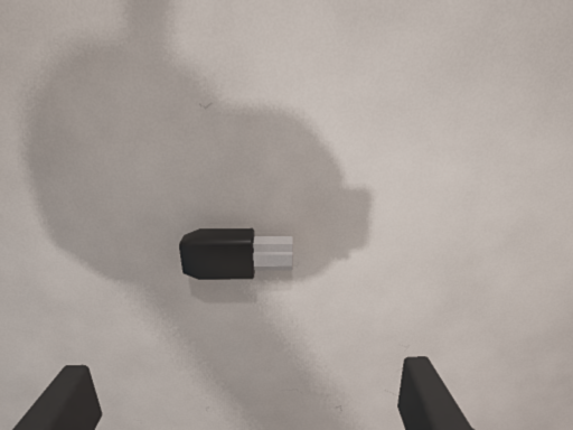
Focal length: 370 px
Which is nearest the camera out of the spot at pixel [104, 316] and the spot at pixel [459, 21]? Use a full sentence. Comparing how far the spot at pixel [104, 316] and the spot at pixel [459, 21] are from the camera, the nearer is the spot at pixel [459, 21].
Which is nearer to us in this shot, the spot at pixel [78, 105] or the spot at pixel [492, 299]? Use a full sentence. In the depth comparison of the spot at pixel [78, 105] and the spot at pixel [492, 299], the closer one is the spot at pixel [78, 105].
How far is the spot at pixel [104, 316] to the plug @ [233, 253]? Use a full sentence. The 3D distance between the spot at pixel [104, 316] and the plug @ [233, 253] comes to 7.3 centimeters.
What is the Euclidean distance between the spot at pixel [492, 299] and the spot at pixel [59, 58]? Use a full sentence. A string stretched from the spot at pixel [492, 299] to the spot at pixel [59, 58] would measure 19.1 centimeters.
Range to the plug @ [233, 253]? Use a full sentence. The depth of the plug @ [233, 253] is 13.7 centimeters.
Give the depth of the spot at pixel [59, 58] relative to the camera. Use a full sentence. As far as I can tell, the spot at pixel [59, 58] is 12.2 centimeters from the camera.
